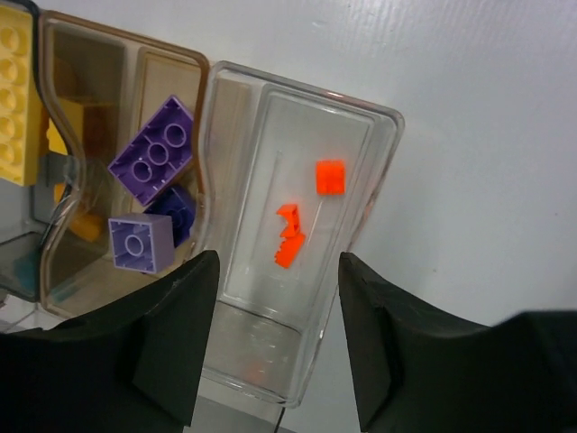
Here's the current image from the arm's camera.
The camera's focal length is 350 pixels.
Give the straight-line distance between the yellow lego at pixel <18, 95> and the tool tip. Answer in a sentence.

Measured at the fingertips, my distance to the yellow lego at pixel <18, 95> is 7.0 in.

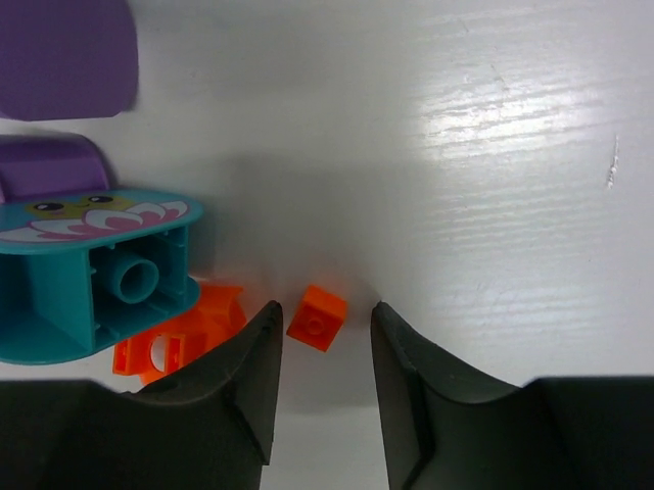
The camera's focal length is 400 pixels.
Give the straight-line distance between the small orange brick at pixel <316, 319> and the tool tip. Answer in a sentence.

Measured at the fingertips, my distance to the small orange brick at pixel <316, 319> is 0.4 in.

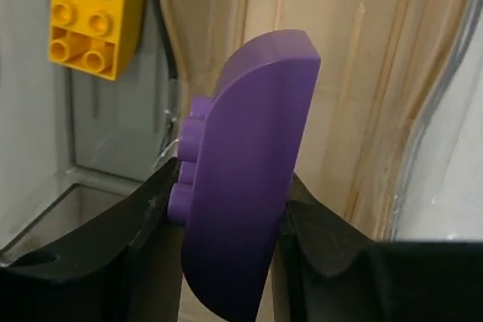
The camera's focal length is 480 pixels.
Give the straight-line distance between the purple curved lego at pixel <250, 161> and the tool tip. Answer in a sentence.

Measured at the fingertips, my distance to the purple curved lego at pixel <250, 161> is 2.2 in.

